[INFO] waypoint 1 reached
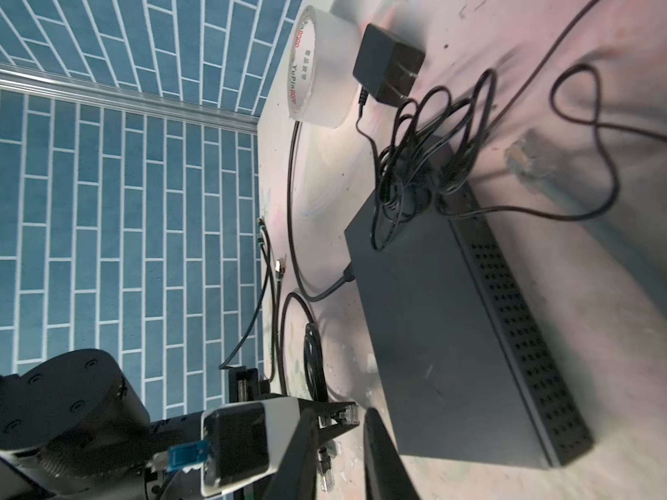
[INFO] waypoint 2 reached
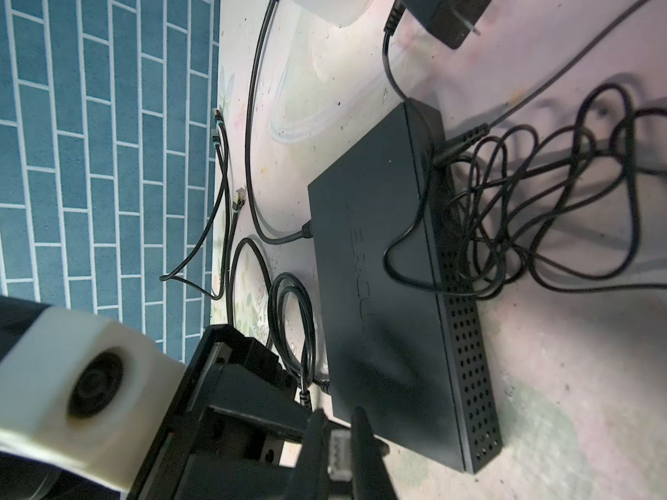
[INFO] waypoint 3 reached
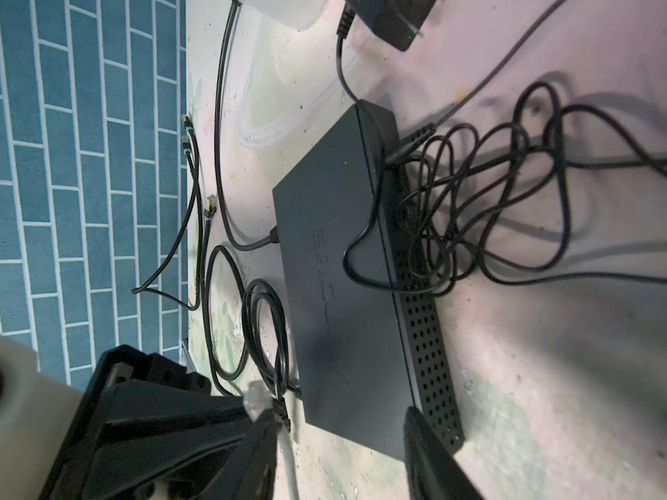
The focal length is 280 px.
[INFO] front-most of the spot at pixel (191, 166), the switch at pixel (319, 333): the switch at pixel (319, 333)
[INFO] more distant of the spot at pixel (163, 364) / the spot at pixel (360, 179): the spot at pixel (163, 364)
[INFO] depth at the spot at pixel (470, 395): 122 mm
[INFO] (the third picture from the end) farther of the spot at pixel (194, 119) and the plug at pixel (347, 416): the spot at pixel (194, 119)
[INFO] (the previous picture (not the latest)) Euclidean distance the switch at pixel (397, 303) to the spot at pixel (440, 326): 26 mm
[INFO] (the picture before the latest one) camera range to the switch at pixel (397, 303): 143 mm
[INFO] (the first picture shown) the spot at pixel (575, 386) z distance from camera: 114 mm
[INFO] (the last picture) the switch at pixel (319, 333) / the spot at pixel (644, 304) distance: 139 mm
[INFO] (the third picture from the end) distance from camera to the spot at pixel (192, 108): 702 mm
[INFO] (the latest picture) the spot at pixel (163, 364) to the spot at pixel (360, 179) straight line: 153 mm
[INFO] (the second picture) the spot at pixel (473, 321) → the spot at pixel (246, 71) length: 439 mm
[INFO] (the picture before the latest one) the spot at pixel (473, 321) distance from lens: 131 mm
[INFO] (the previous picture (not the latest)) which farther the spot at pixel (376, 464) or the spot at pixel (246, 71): the spot at pixel (246, 71)
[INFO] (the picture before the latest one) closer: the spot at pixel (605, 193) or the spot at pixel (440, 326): the spot at pixel (605, 193)
